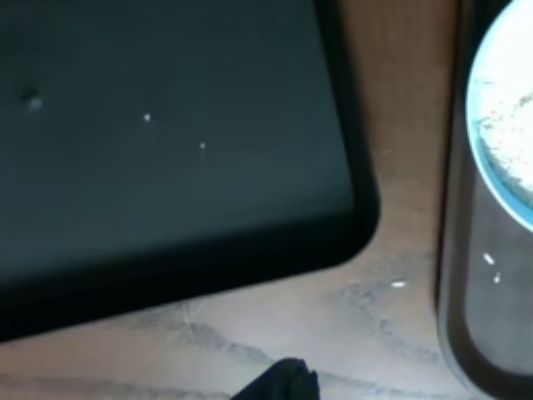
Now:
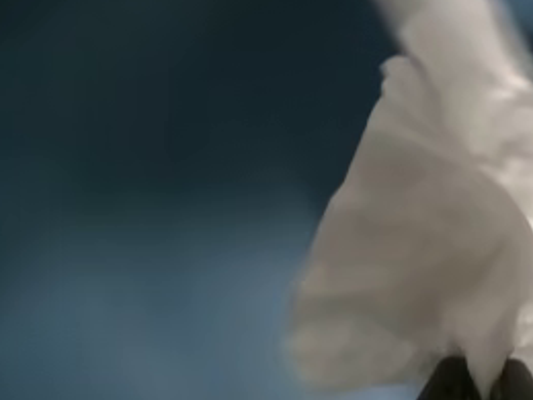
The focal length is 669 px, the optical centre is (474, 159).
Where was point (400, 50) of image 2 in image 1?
out of view
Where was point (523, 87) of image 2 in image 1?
out of view
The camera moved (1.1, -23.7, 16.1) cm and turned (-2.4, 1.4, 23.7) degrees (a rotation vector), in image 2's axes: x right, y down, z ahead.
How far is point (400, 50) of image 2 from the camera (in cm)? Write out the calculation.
Match in image 1: out of view, so can't triangulate
Depth by eye ≈ 14.3 cm
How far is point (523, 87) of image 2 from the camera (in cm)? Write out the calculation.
Match in image 1: out of view, so can't triangulate
Depth by eye ≈ 13.9 cm
